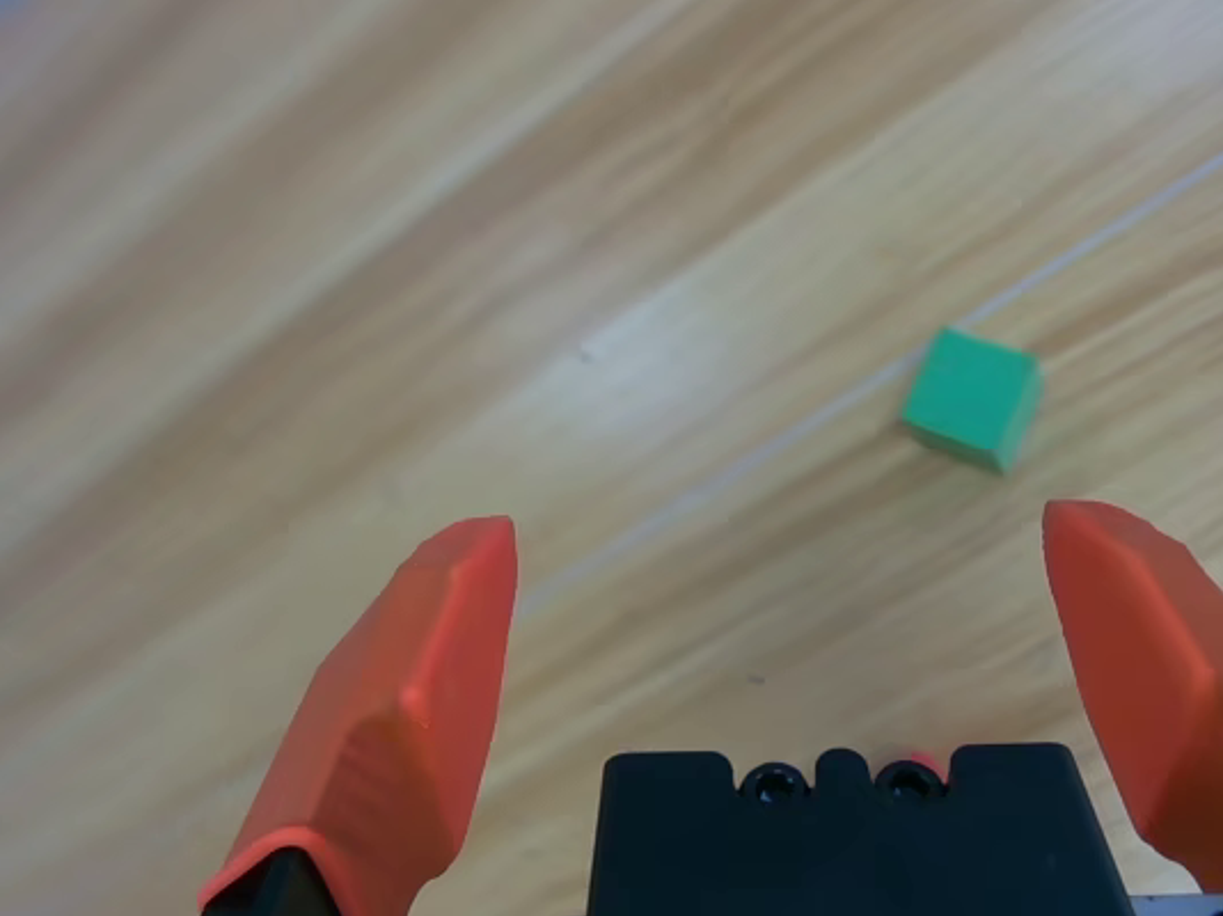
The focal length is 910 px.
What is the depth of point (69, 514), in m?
0.592
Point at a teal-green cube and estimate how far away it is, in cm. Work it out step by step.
Pixel: (969, 406)
Edges: (953, 451), (993, 344)
Apparent size = √((993 − 953)² + (451 − 344)²) = 114 px
Physical size ≈ 4.3 cm
Depth = focal length × physical size / apparent size = 910 × 4.3 / 114 = 34.3 cm
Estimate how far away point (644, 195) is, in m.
0.464
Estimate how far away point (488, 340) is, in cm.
48.6
